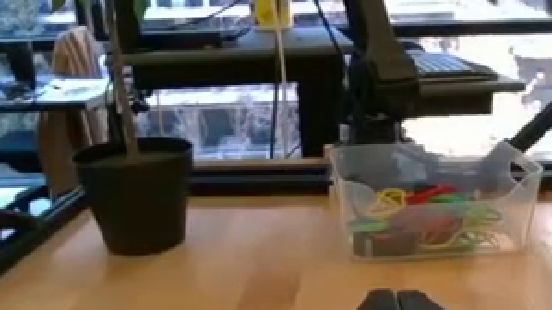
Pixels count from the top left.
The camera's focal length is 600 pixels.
### Would you say the plant pot is wider than 18 cm?
Nope.

### Depth of the plant pot from the viewer?
Approx. 57.2 cm.

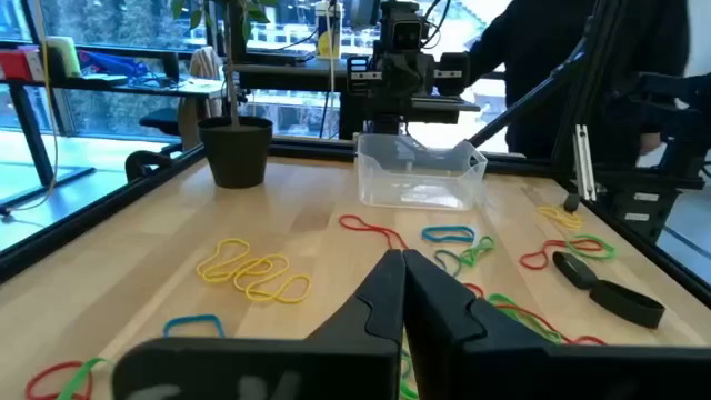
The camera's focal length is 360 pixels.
### Depth of the plant pot from the viewer?
Approx. 54.7 cm.

